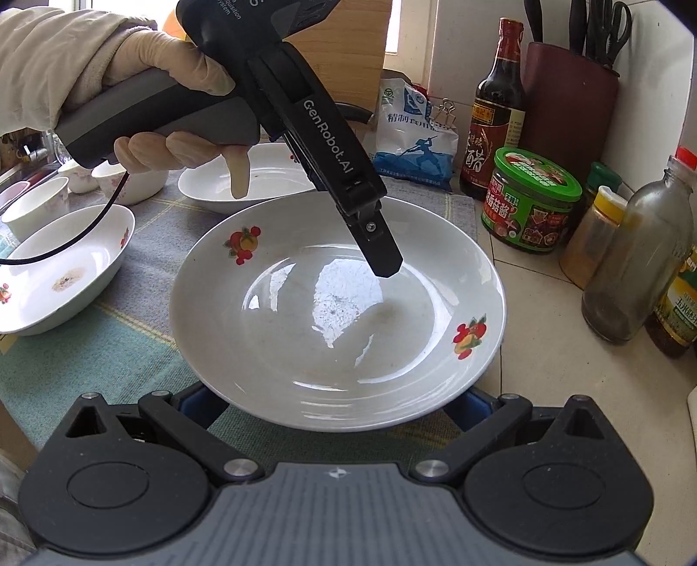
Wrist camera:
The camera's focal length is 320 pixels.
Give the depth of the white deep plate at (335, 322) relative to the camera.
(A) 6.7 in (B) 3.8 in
A
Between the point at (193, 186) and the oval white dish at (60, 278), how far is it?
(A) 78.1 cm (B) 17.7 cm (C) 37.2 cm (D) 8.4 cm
B
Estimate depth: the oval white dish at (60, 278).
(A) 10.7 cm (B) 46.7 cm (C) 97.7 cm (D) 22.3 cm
D
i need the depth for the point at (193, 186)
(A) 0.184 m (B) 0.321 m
B
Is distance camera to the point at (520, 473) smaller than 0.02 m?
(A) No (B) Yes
A
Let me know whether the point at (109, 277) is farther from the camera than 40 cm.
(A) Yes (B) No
B
